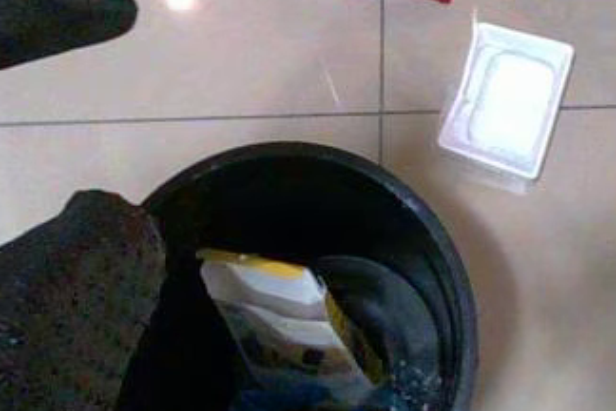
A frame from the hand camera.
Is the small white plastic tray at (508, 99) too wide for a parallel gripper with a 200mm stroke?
no
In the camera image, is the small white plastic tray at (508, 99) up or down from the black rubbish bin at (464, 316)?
up
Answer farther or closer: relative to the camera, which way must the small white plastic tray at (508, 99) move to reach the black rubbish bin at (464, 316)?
closer
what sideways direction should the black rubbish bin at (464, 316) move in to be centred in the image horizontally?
left
